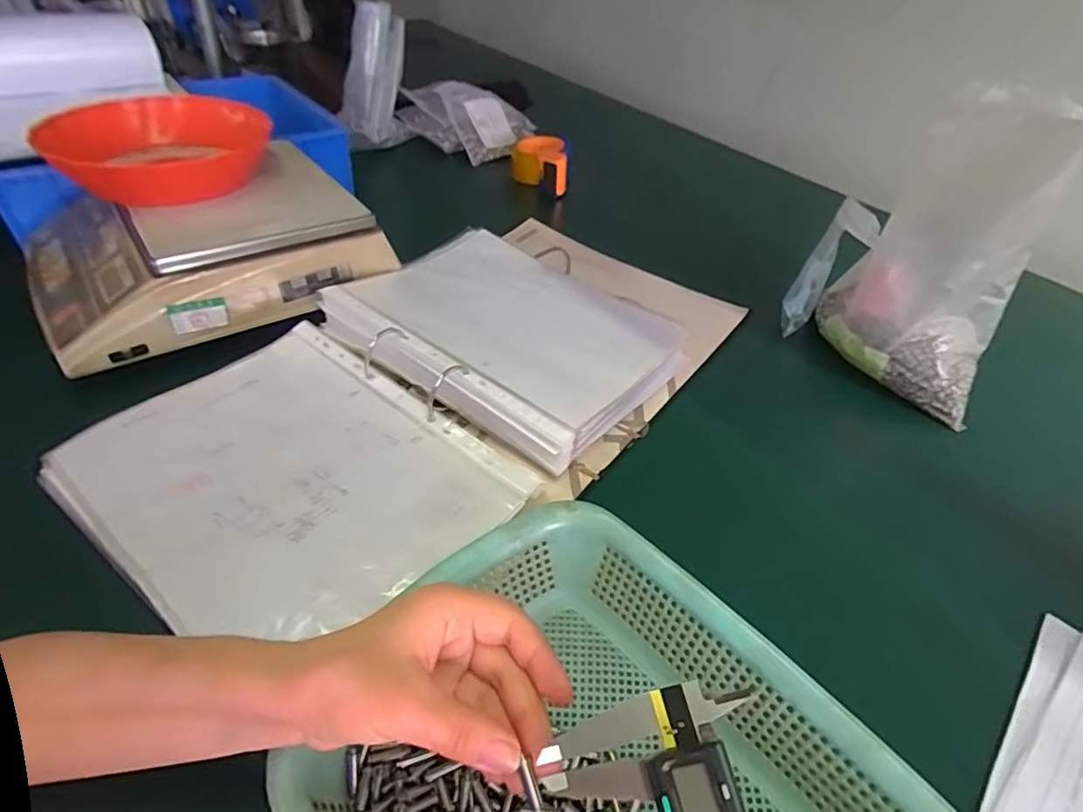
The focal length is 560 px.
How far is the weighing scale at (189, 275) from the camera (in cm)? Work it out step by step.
Opposite edges: (30, 301), (366, 207)
Real size ≈ 36.5 cm
Size in pixels = √((366 − 30)² + (301 − 207)²) = 349 px
Depth = focal length × real size / size in pixels = 560 × 36.5 / 349 = 58.6 cm
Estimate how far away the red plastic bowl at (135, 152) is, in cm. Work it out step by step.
Opposite edges: (29, 144), (272, 127)
Real size ≈ 25.1 cm
Size in pixels = √((272 − 29)² + (144 − 127)²) = 244 px
Depth = focal length × real size / size in pixels = 560 × 25.1 / 244 = 57.6 cm
